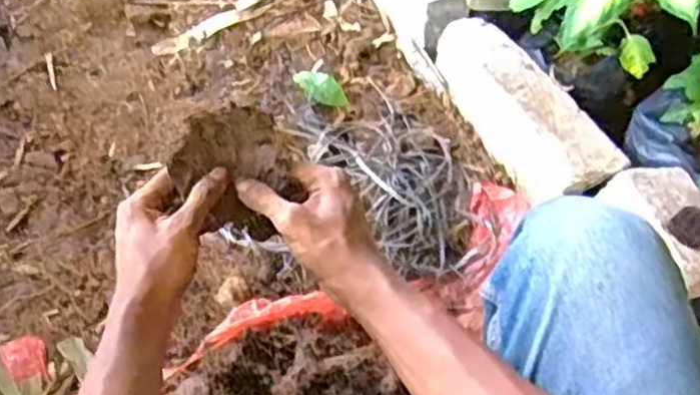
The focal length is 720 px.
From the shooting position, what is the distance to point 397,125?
1072mm

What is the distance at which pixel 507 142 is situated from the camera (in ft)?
3.290

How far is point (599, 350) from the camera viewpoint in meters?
0.486

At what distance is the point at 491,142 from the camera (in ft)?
3.412

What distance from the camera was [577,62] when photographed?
3.404 feet

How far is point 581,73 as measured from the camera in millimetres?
1035

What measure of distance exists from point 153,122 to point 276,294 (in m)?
0.378

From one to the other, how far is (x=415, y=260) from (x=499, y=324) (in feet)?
1.404

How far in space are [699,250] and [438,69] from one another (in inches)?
17.53

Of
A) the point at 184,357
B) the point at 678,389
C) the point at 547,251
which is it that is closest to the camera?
the point at 678,389

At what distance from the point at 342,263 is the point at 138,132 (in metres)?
0.674

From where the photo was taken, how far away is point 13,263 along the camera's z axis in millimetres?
929

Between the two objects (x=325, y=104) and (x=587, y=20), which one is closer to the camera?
(x=587, y=20)

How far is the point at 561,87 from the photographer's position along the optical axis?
38.29 inches

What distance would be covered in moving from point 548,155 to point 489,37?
20.0cm

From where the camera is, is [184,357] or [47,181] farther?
[47,181]

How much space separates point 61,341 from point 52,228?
187 mm

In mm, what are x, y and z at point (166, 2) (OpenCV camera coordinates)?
(-334, -355, 1271)

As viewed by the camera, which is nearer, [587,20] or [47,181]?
[587,20]

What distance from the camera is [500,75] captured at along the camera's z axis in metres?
0.974

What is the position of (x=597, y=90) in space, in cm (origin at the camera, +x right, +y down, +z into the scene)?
(34.0, -14.9, 103.6)

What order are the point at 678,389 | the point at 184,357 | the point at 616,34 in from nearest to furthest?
the point at 678,389
the point at 184,357
the point at 616,34

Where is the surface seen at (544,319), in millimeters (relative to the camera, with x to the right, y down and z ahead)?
(130, 82, 510)
